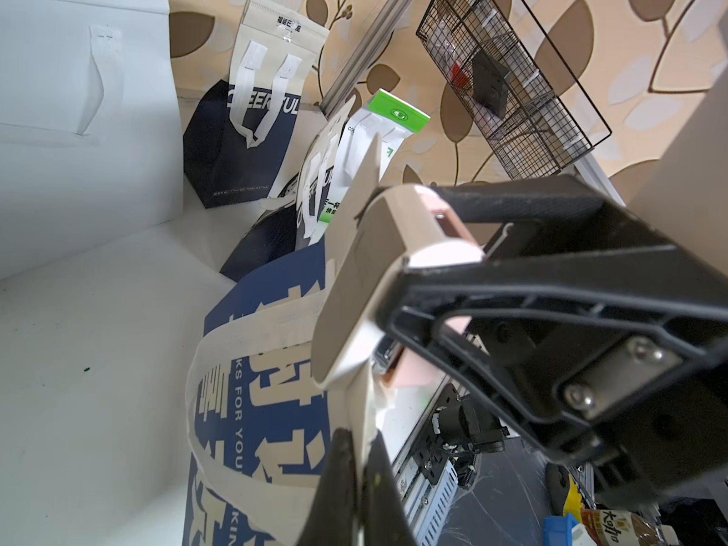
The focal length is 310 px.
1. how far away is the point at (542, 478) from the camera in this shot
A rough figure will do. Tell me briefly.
Maybe 757 millimeters.
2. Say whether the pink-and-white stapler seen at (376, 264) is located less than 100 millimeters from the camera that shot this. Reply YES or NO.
YES.
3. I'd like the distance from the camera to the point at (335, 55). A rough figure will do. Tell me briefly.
Somewhere near 746 millimeters.
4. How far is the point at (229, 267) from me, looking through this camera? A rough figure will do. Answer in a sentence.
That's 429 millimeters.
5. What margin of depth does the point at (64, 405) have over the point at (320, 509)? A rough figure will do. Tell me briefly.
Roughly 220 millimeters farther from the camera.
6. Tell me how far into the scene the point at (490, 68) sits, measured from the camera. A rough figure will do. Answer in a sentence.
The depth is 520 millimeters.
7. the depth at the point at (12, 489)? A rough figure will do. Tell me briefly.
About 245 millimeters.
